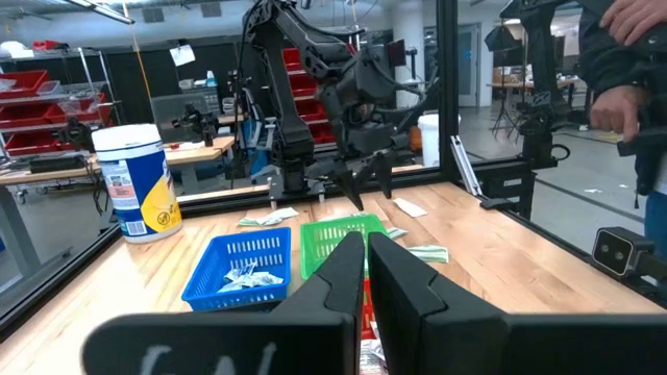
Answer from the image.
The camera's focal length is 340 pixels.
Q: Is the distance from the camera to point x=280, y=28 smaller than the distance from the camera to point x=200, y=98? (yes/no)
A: yes
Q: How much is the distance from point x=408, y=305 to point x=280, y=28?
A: 0.66 m
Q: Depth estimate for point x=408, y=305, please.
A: 0.07 m
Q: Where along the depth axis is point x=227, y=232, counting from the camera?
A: 0.62 m
